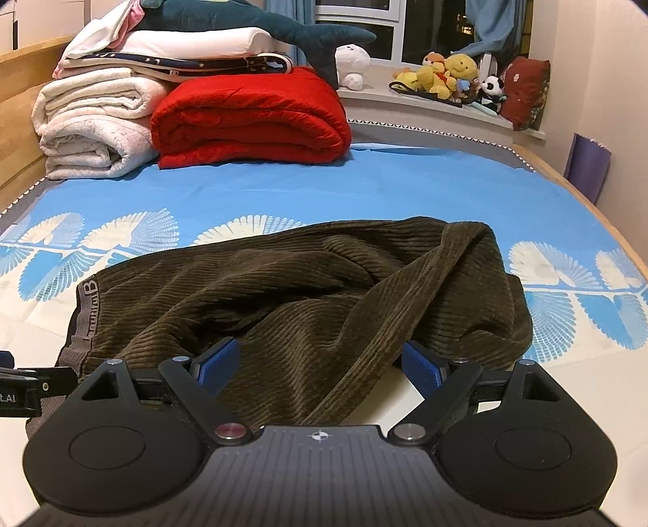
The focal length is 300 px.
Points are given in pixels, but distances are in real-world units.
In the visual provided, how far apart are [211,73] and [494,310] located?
2.995ft

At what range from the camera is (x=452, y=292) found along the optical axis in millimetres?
314

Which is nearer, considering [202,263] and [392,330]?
[392,330]

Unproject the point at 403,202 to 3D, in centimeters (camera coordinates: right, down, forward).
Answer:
(19.6, -15.5, 67.0)

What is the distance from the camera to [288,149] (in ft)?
2.614

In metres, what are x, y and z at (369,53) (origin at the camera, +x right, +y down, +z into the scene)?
(0.349, -1.472, 1.653)

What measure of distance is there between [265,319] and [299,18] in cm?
183.2

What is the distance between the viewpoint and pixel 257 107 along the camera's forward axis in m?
0.682

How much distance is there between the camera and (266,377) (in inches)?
12.31

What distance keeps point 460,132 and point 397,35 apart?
1.047 m

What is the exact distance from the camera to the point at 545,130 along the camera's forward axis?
1.028 meters

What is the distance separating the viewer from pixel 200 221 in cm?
58.6

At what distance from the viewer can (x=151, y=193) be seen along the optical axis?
2.257 feet

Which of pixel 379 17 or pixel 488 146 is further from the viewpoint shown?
pixel 379 17

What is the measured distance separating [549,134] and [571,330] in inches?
46.74

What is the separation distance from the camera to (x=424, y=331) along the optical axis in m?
0.322

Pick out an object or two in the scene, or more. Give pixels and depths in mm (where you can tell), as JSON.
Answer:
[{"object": "folded red blanket", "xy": [251, 118], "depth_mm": 705}, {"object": "rolled white blanket", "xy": [93, 130], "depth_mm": 667}, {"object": "blue patterned sheet", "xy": [365, 191], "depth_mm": 705}, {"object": "wooden bed rail", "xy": [575, 191]}]

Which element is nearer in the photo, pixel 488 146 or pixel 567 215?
pixel 567 215
